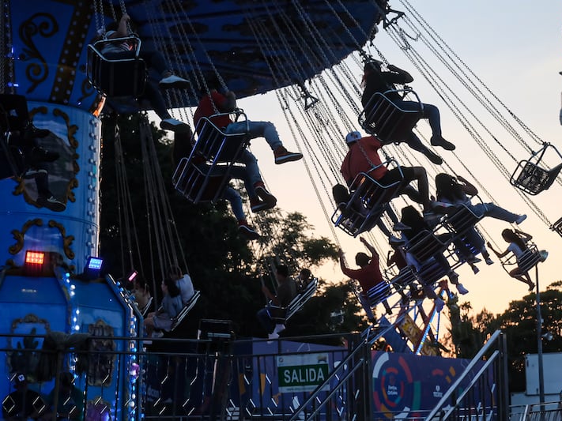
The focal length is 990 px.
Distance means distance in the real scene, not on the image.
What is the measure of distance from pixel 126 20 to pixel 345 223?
177 inches

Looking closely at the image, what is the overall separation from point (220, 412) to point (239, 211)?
628cm

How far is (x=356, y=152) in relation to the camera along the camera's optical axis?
47.3 ft

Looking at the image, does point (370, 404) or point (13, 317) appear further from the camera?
point (13, 317)

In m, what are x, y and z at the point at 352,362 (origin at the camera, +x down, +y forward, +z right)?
(1.35, 8.82, 0.63)

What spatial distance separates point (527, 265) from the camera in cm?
1648

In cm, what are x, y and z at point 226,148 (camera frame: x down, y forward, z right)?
(-76, 1207, -66)

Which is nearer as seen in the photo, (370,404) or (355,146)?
(370,404)

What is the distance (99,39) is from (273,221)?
2969 centimetres

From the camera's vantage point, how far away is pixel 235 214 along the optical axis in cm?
1508

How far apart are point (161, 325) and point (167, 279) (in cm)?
83

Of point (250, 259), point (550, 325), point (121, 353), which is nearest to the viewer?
point (121, 353)

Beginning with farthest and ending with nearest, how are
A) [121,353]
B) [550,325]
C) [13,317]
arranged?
[550,325] → [13,317] → [121,353]

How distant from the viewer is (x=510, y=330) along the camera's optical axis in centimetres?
6742

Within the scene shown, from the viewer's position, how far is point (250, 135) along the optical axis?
12.3 meters

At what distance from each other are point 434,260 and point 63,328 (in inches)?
230

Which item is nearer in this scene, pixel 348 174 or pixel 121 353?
pixel 121 353

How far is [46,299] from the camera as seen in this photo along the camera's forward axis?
1433 cm

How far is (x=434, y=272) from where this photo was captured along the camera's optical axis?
52.2 ft

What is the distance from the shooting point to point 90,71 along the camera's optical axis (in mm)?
12111

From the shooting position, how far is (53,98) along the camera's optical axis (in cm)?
1540

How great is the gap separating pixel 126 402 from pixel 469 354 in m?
41.9

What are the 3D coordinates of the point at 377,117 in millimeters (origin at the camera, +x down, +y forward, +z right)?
(-1283, 13676, 1326)
